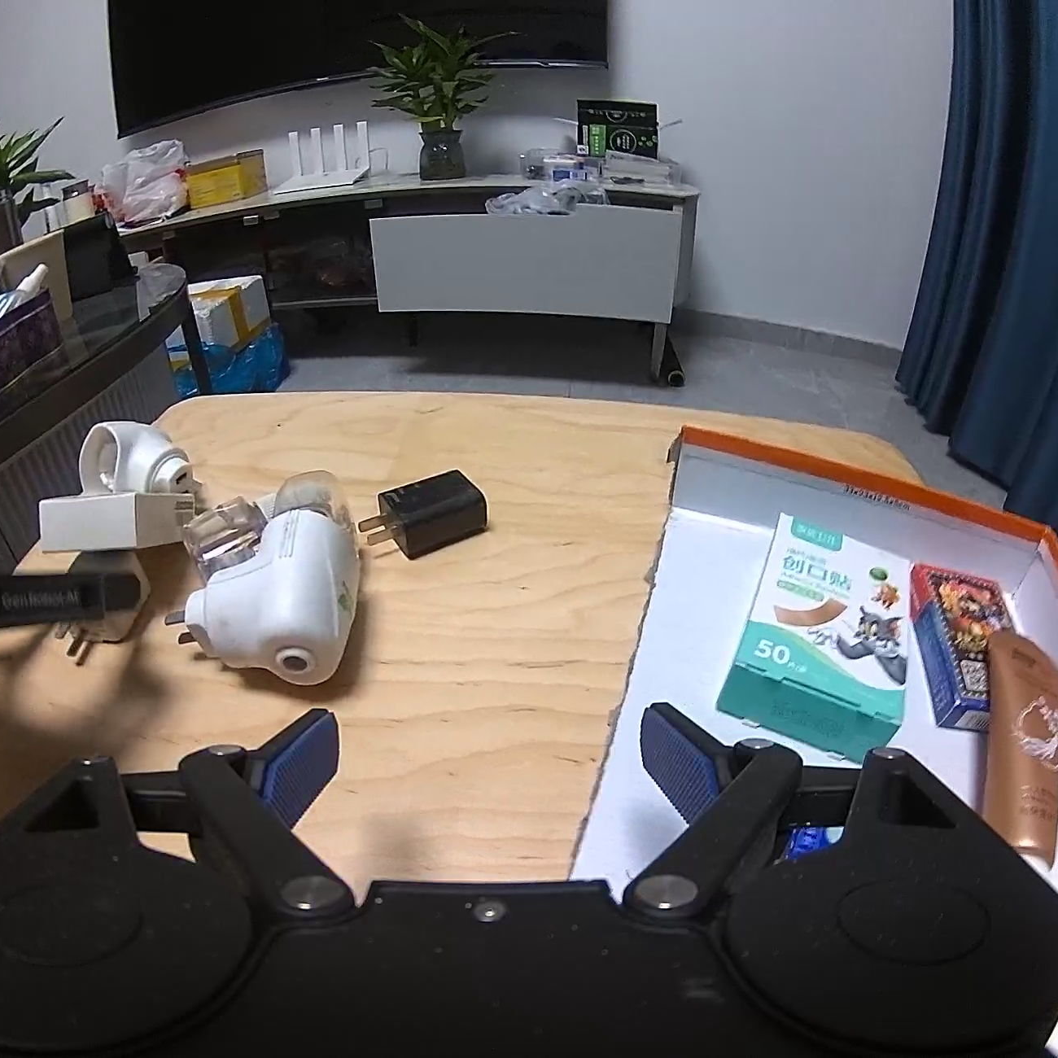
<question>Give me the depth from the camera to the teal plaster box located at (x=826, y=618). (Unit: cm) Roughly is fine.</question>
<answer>Approximately 21 cm.</answer>
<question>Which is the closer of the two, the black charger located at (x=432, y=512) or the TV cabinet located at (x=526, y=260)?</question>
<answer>The black charger is nearer the lens.</answer>
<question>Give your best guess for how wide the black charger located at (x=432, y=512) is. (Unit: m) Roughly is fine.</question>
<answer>Around 0.04 m, I'd say.</answer>
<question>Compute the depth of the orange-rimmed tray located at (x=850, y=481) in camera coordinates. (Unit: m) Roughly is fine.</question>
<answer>Roughly 0.27 m from the viewpoint.</answer>
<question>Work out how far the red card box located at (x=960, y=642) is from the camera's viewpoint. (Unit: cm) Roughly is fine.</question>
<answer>Around 21 cm.</answer>
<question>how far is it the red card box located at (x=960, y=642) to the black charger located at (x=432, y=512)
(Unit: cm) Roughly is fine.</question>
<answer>About 26 cm, straight-line.</answer>
